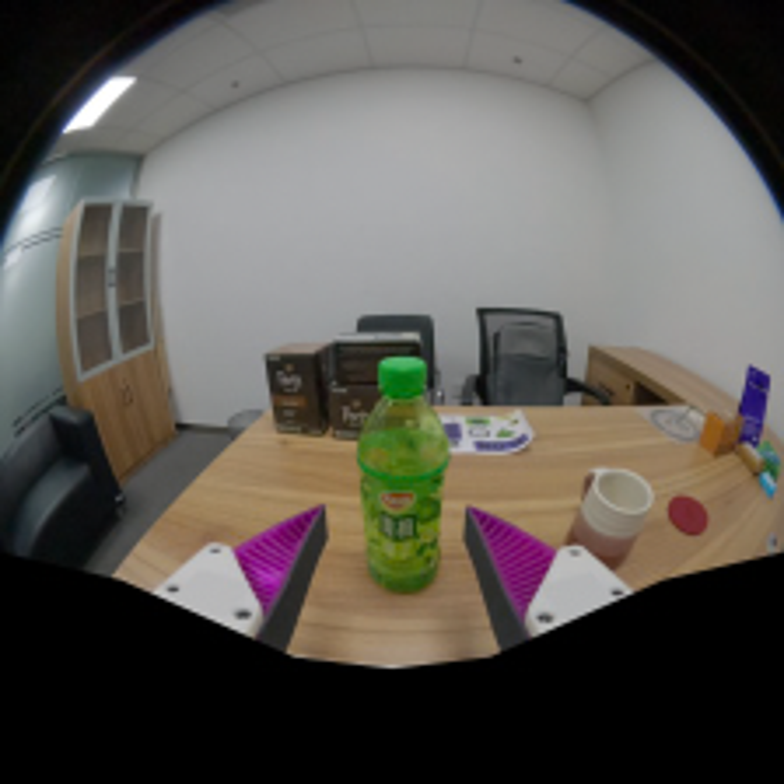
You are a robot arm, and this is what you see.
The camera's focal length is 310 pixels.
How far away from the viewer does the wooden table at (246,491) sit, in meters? 0.400m
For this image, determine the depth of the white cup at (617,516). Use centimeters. 18.8cm
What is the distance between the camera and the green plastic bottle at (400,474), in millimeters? 186mm
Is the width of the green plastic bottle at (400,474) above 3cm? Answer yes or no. Yes
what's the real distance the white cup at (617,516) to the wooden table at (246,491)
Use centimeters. 46.3cm
